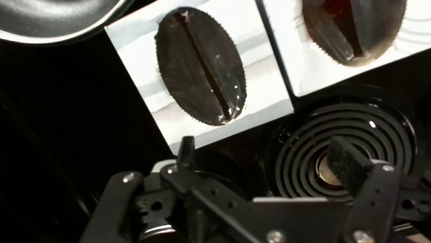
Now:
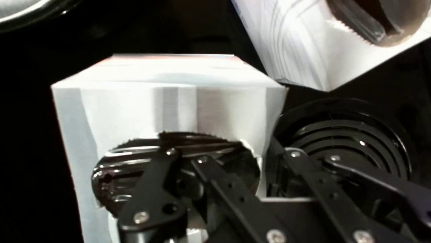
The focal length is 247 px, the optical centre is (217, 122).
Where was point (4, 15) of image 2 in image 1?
[74, 33]
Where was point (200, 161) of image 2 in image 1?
moved
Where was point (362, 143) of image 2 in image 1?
[372, 124]
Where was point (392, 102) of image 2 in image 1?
[404, 87]
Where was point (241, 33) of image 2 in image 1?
hidden
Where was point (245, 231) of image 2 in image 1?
on the gripper
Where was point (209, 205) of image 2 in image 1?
on the gripper
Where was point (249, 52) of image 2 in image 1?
hidden
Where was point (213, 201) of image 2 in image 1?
on the gripper
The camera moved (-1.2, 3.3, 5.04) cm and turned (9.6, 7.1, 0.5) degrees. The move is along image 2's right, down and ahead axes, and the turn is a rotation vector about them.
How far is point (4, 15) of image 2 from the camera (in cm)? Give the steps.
Same point in image 1: (74, 33)
Lens distortion: small
With the camera's turn undone = (74, 33) rotated by (-9.6, -7.1, -0.5) degrees = (37, 74)
Parallax in y = 74 − 15 = 59 px
Pixels from centre = 74 − 122 = -48 px
Depth = (focal length × move down − pixels from centre × move ahead) ÷ parallax = (247 × 3.3 − (-48) × 5.04) ÷ 59 = (815.1 − (-241.92)) ÷ 59 = 1057.02 ÷ 59 = 17.9 cm
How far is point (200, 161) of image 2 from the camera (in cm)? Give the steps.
Same point in image 1: it moved, so can't triangulate
Depth by eye ≈ 11.6 cm
